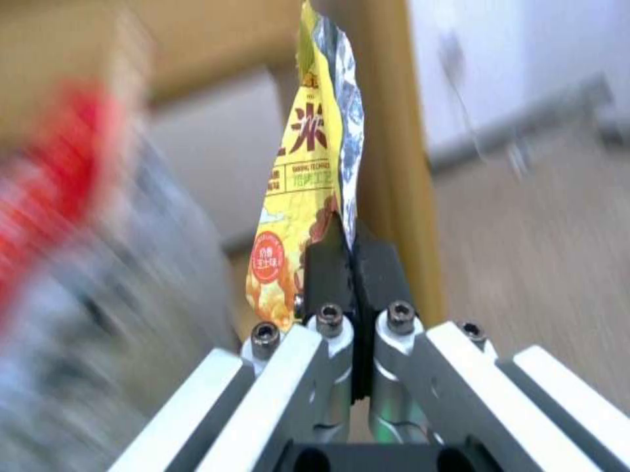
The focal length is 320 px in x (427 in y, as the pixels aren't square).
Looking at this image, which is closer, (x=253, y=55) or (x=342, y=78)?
(x=342, y=78)

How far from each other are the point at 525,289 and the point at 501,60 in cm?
84.3

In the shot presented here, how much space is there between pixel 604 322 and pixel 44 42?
0.764 m

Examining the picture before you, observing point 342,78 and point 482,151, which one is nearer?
point 342,78

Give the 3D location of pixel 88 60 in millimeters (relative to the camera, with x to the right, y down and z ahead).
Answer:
(-238, -137, 339)

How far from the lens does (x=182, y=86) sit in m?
0.369

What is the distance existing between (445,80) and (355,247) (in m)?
1.162

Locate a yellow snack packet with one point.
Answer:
(308, 171)

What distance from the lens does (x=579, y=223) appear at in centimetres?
68.1

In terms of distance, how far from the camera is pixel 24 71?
0.330 metres

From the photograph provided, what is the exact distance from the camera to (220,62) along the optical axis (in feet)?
1.205

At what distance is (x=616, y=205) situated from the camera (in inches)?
27.18

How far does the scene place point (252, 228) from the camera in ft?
3.446

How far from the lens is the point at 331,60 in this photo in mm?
138

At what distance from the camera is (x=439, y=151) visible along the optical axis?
1171 mm

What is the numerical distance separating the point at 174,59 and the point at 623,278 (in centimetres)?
72.1

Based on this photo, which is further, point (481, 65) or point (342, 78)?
point (481, 65)

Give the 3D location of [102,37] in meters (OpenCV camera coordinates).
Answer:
(-0.222, -0.155, 0.338)
